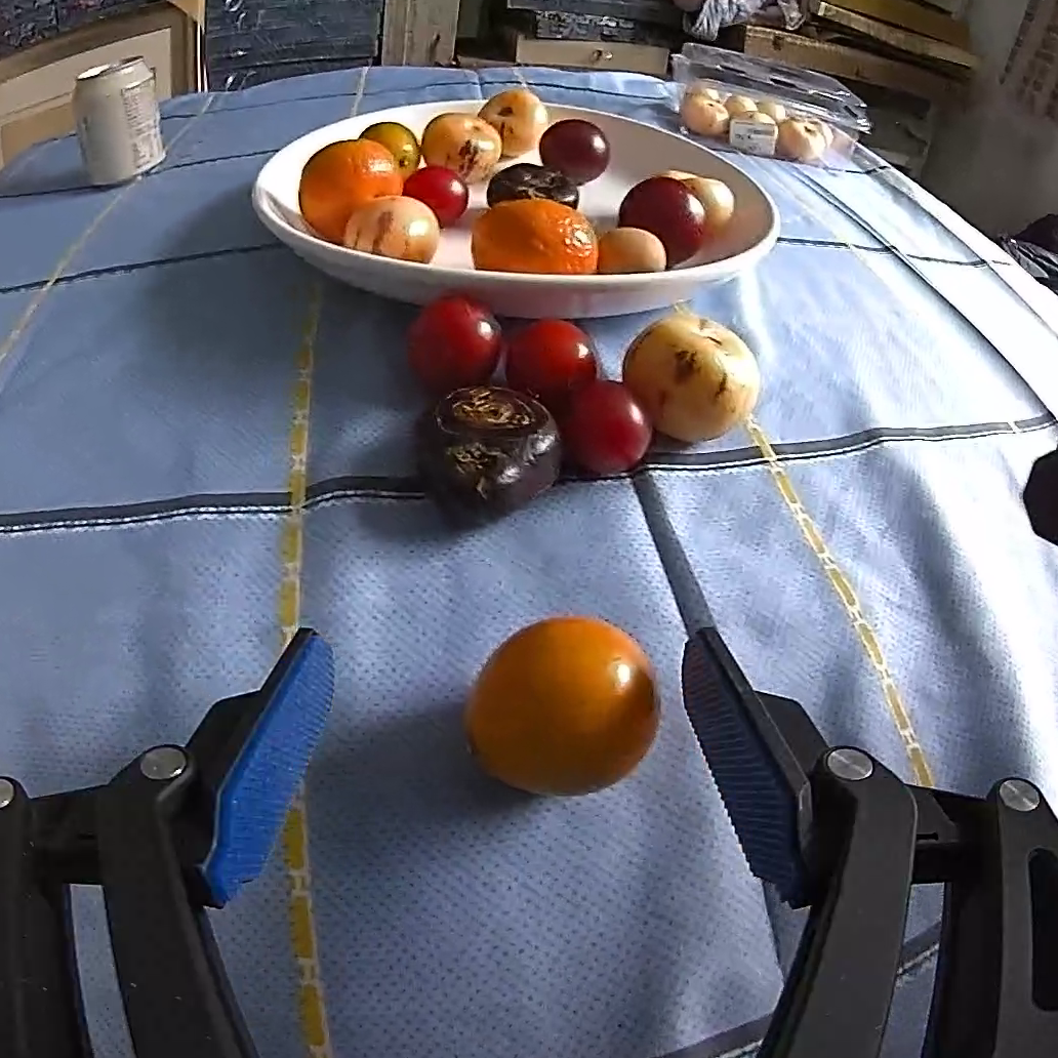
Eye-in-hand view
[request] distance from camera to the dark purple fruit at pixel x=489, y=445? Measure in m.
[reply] It's roughly 0.171 m from the lens.
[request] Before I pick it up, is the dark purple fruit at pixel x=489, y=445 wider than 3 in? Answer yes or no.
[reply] no
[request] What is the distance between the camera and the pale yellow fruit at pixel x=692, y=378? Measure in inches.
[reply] About 7.1 in from the camera.
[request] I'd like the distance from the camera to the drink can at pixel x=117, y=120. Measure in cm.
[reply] The drink can at pixel x=117, y=120 sits about 32.3 cm away.
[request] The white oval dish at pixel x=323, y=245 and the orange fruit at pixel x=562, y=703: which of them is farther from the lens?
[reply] That would be the white oval dish.
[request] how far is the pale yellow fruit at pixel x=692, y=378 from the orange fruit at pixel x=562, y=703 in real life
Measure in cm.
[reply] 10.9 cm
